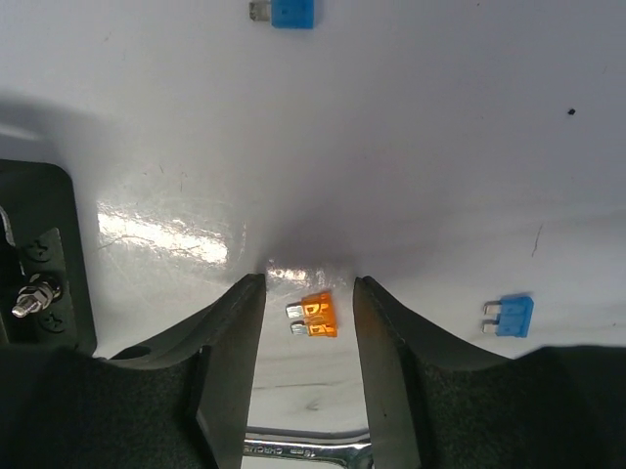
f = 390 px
**Question:** how far forward along the gripper's axis is the blue fuse at <277, 15> relative to the finger tips
**Answer:** 0.037 m.

**Question:** Let me know the depth of the small orange fuse at <314, 312>.
**Answer:** 0.156 m.

**Question:** aim check on the blue fuse at <277, 15>, tolerance 0.05 m
Yes or no?
**Answer:** No.

